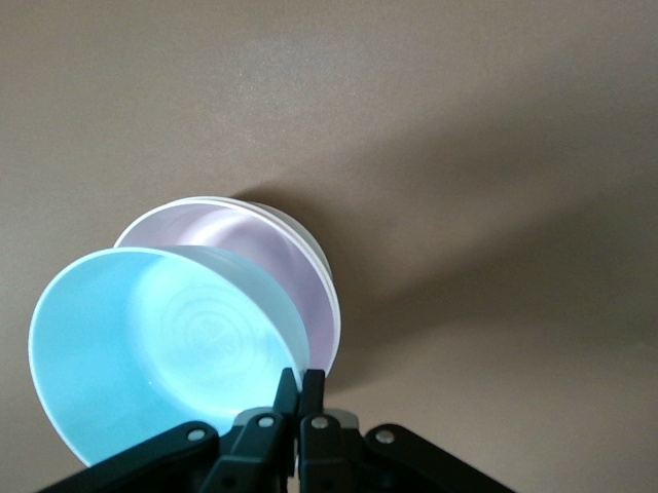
Question: At what distance from the camera does the pink bowl near <269, 249> appear in cm? Round it.
Answer: That's 22 cm.

Question: please estimate depth for the blue bowl near <163, 349>
Answer in cm. Round it.
Answer: It's roughly 19 cm from the lens.

Question: Tell me the distance between the camera and the white bowl near <297, 231>. Answer in cm. Round it.
Answer: Approximately 22 cm.

Question: How do point <198, 235> and point <251, 375> compare, which is closer to the camera?
Answer: Going with point <251, 375>.

Question: What is the depth value of point <438, 180> in cm? Round it.
Answer: Maybe 20 cm.

Question: Does the camera see point <198, 93> from a shorter distance than point <443, 438>?
Answer: yes

Question: I need to know: is point <483, 25> over 40 cm from the camera?
Answer: no

